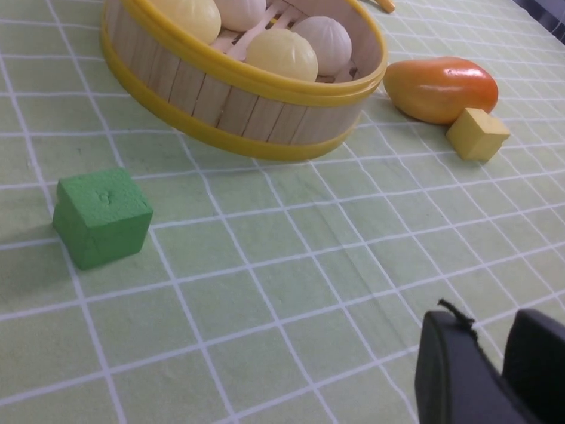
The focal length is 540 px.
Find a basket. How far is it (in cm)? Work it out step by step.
Location: (263, 115)
Edge pixels: (116, 77), (382, 77)
Size in the image = 382 - 116 = 266 px
True size ≈ 20.1 cm
Distance from the camera = focal length · true size / size in the image = 540 · 20.1 / 266 = 40.8 cm
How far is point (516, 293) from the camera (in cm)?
42.6
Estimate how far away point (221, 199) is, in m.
0.37
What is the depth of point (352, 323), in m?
0.33
